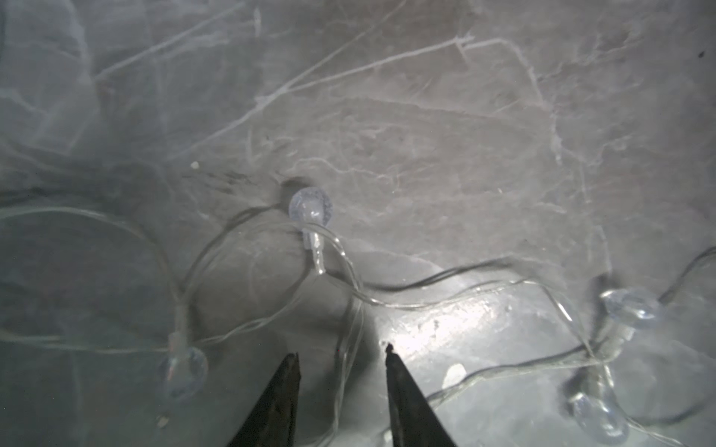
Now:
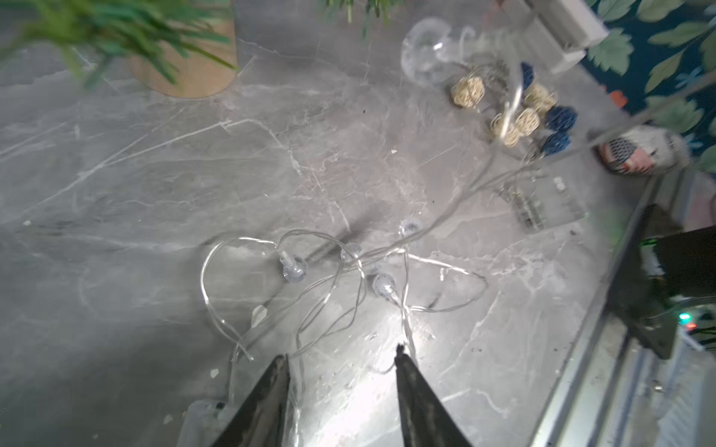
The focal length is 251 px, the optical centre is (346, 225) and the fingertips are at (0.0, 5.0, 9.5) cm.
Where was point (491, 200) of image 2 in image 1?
out of view
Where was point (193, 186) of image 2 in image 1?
[401, 153]
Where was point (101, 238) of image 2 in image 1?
[277, 210]
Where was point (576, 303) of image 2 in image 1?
out of view
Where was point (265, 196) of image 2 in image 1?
[499, 193]
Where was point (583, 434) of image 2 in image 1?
out of view
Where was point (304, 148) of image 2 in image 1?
[577, 114]
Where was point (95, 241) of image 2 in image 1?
[270, 213]
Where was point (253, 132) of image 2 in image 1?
[504, 68]
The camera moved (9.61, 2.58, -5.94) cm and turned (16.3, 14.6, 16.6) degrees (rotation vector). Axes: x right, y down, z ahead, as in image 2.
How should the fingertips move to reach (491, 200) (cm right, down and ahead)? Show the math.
Same point in image 1: out of view, so can't triangulate
Depth ≈ 25.4 cm
Right of the camera ≈ 14.8 cm
Down from the camera ≈ -2.3 cm
From the fingertips = (right, down, depth) − fingertips = (14.8, -2.3, 25.4) − (0.0, 5.0, 9.5) = (14.8, -7.3, 15.9) cm
If I closed now, would that point be between the fingertips? no
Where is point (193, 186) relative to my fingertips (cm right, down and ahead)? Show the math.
Same point in image 1: (401, 153)
Lens distortion: small
Without the rotation = (401, 153) rotated by (-16.3, -14.6, -16.6) degrees = (324, 223)
Parallax in x = 324 − 193 = 131 px
Pixels from centre = 324 − 346 = -22 px
Depth = (focal length × move right − pixels from centre × move ahead) ÷ parallax = (251 × 9.61 − (-22) × (-5.94)) ÷ 131 = (2412.11 − 130.68) ÷ 131 = 2281.43 ÷ 131 = 17.4 cm
Right of the camera ≈ -10.6 cm
Down from the camera ≈ -2.5 cm
From the fingertips = (right, down, depth) − fingertips = (-10.6, -2.5, 17.4) − (0.0, 5.0, 9.5) = (-10.6, -7.5, 7.9) cm
If I closed now, would that point be between the fingertips? no
